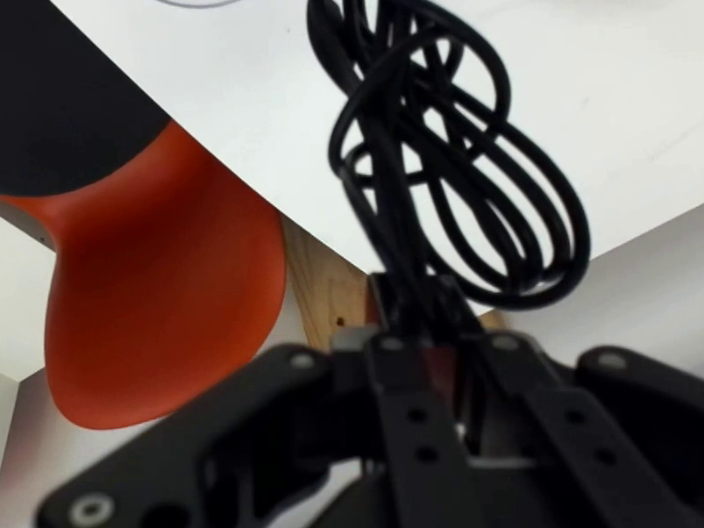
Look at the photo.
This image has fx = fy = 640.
Checking: how far is the point at (124, 485) from my camera right now (inches)? No need to be exact. Just the number.

3

Tell me if the point at (384, 359) is beyond 3 in from the camera. Write 1 for yes and 0 for no.

1

Estimate the camera's range to the point at (3, 461). I need it in inches. No need to be exact. Just the number.

44

which one is more distant the point at (586, 357) or the point at (4, 400)

point at (4, 400)

